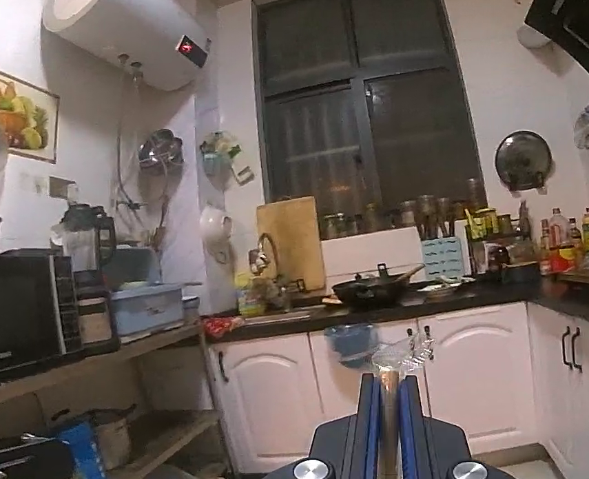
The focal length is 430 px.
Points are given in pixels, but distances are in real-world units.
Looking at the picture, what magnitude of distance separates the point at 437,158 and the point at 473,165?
0.628ft

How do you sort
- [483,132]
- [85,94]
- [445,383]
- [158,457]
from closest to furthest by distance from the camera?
1. [158,457]
2. [445,383]
3. [85,94]
4. [483,132]

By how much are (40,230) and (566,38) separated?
2014 millimetres

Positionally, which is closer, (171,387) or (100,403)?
(100,403)

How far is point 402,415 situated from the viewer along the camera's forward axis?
0.095 metres

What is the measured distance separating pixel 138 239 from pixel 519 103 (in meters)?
1.990

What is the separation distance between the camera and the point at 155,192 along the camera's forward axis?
78.67 inches

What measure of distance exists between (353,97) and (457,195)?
2.670 feet

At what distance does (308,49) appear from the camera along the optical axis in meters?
2.405

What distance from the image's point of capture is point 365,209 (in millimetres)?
2173

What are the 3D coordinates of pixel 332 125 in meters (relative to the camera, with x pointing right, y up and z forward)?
(0.196, 0.648, 2.337)

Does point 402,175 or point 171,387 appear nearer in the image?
point 171,387

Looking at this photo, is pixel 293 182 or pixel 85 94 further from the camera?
pixel 293 182

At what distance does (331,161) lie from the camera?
2.319 m

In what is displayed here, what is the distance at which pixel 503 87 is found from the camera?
1.923 meters

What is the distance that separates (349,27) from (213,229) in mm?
1435

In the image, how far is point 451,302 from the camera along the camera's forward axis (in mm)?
1421

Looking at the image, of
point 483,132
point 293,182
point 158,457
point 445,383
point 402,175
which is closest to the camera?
point 158,457

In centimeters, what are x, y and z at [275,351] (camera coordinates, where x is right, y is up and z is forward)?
(-7.9, -42.2, 158.8)

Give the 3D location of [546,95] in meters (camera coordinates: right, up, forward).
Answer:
(1.262, 0.799, 1.837)

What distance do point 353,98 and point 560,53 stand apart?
118.0cm

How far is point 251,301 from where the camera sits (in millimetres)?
2091

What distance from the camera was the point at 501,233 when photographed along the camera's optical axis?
1.812 m
